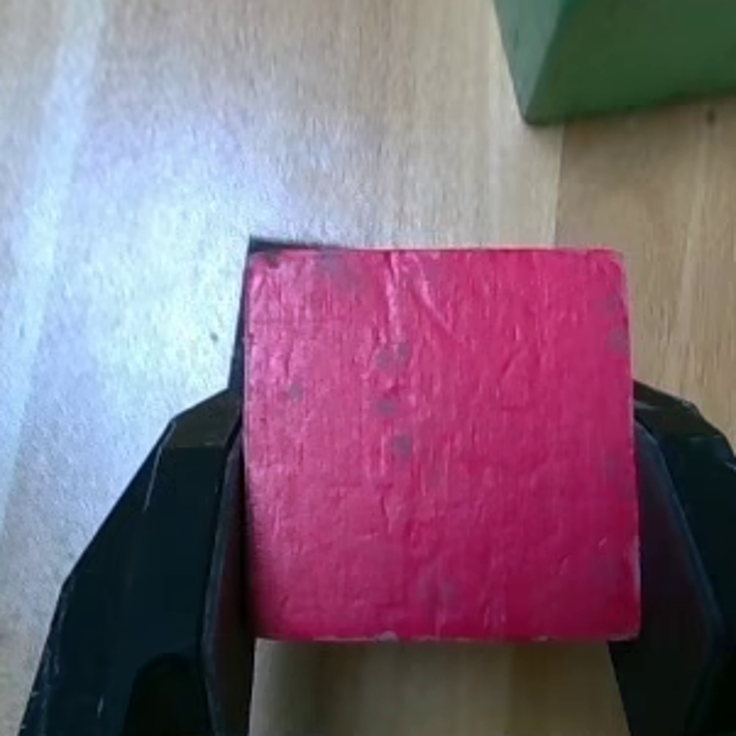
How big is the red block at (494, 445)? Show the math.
Actual span ≈ 4.1 cm
Edges: (245, 445), (632, 445)
Span in pixels = 632 - 245 = 387 px
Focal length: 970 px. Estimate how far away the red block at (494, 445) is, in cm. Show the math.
Distance = focal length * actual span / span in pixels = 970 * 4.1 / 387 = 10.3 cm
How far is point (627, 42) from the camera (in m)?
0.136
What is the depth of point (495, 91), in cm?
16.0
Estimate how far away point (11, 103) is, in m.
0.162
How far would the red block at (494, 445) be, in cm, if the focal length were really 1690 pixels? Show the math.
Distance = focal length * actual span / span in pixels = 1690 * 4.1 / 387 = 17.9 cm
